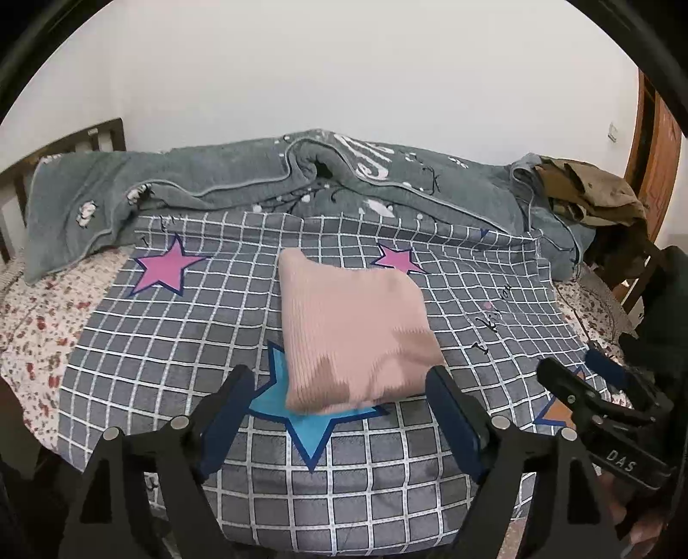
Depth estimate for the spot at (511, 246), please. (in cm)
58.3
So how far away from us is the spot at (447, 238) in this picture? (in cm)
57.0
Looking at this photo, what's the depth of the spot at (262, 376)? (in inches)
12.0
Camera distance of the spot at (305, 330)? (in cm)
29.2
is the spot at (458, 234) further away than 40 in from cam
No.
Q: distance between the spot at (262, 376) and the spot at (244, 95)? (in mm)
916
